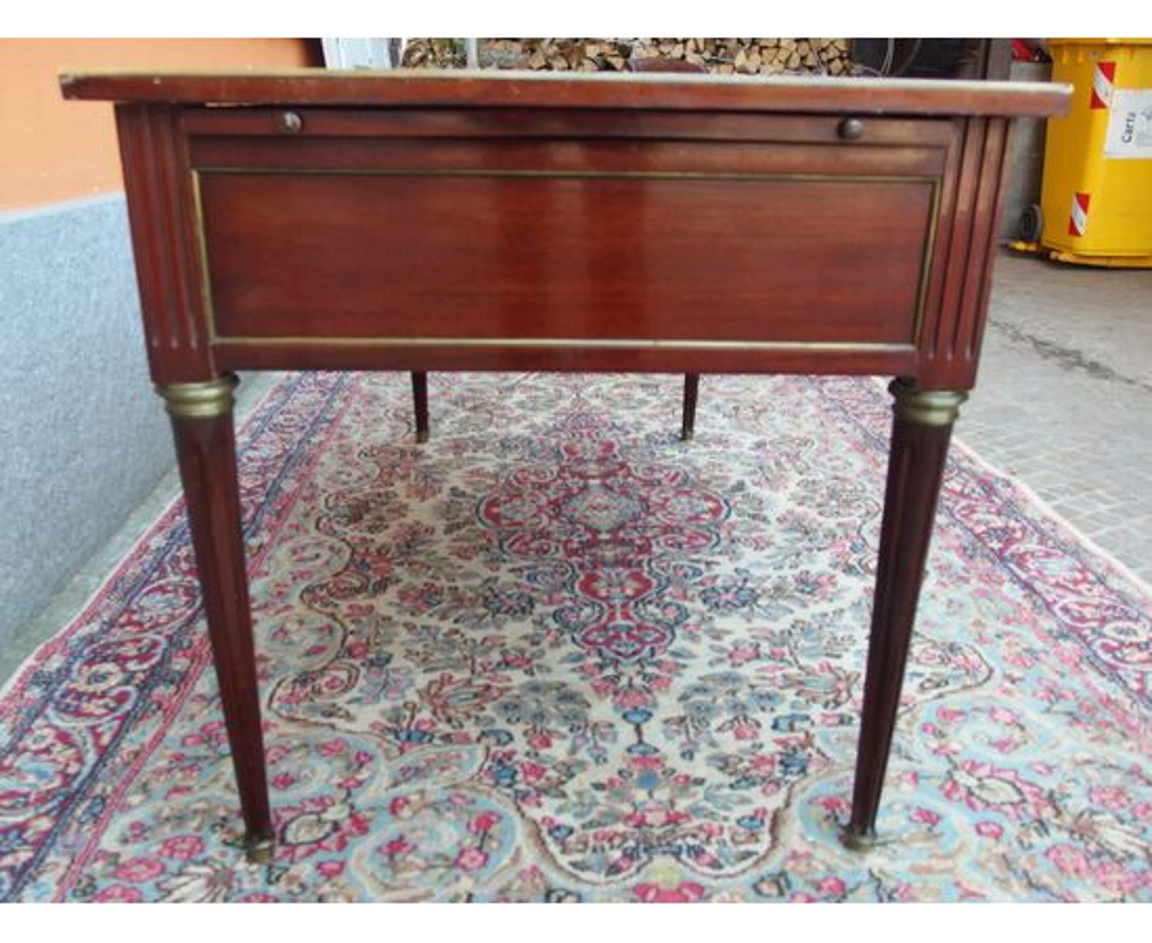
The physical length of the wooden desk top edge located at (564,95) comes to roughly 0.8 metres.
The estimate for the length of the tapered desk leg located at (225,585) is 0.4 metres.
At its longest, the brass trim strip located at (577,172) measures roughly 0.6 metres.
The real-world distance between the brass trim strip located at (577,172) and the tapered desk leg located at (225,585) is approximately 0.5 metres.
